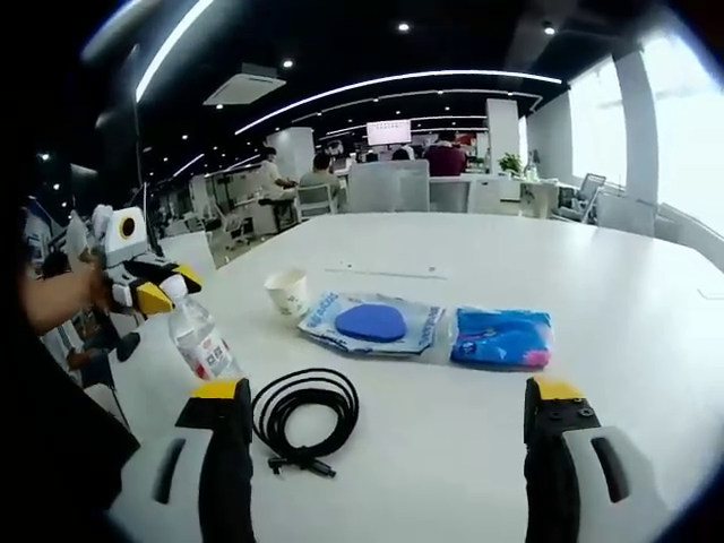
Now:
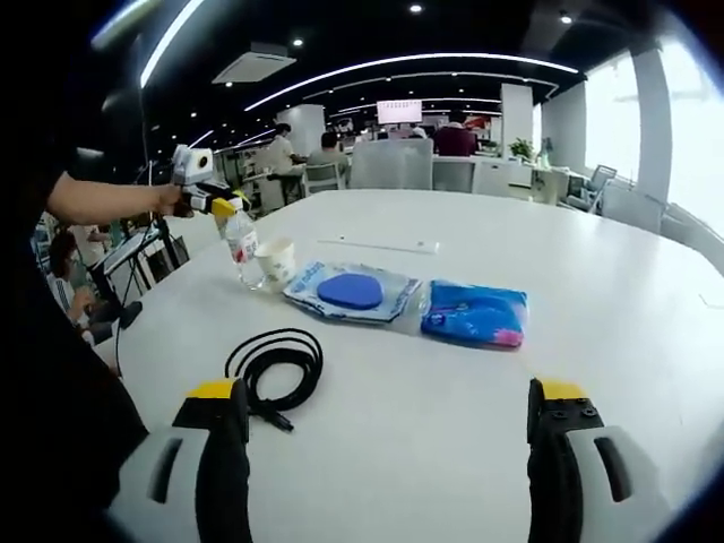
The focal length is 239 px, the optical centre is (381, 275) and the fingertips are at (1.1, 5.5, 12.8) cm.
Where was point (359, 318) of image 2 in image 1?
[386, 351]
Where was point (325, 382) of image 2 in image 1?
[361, 423]
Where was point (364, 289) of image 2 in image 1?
[386, 320]
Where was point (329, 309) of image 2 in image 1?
[353, 343]
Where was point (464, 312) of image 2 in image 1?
[493, 338]
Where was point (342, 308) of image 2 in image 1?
[366, 341]
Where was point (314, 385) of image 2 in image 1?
[351, 428]
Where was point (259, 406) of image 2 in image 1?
[294, 454]
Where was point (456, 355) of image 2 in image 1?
[488, 381]
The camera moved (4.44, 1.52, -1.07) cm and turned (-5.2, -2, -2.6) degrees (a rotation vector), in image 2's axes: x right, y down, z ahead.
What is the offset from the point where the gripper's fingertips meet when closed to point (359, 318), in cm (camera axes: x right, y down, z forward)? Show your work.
Match in image 1: (386, 351)
Lens distortion: small
Without the rotation = (386, 351) rotated by (5.2, 2, 2.6) degrees = (391, 328)
Shift in x = 391 - 359 = 32 px
Pixels from centre = 391 - 381 = 10 px
Depth = (focal length * move right - pixels from centre * move ahead) / shift = (239 * 4.44 - 10 * (-1.07)) / 32 = (1061.16 - (-10.7)) / 32 = 1071.86 / 32 = 33.5 cm
Right of the camera = (x - centre x) * depth / focal length = (359 - 381) * 33.5 / 239 = -3.1 cm
Down from the camera = (y - centre y) * depth / focal length = (318 - 275) * 33.5 / 239 = 6.0 cm
From the fingertips = (right, down, depth) - fingertips = (-3.1, 6.0, 33.5) - (1.1, 5.5, 12.8) = (-4.2, 0.5, 20.7) cm
Between the fingers? no
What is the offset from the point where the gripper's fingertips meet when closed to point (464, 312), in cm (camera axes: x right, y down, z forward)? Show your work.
Match in image 1: (493, 338)
Lens distortion: too large to triangulate
Depth by eye: about 28.7 cm
Right of the camera: about 10.5 cm
Down from the camera: about 4.7 cm
From the fingertips = (right, down, depth) - fingertips = (10.5, 4.7, 28.7) - (1.1, 5.5, 12.8) = (9.4, -0.8, 15.9) cm
Between the fingers? no
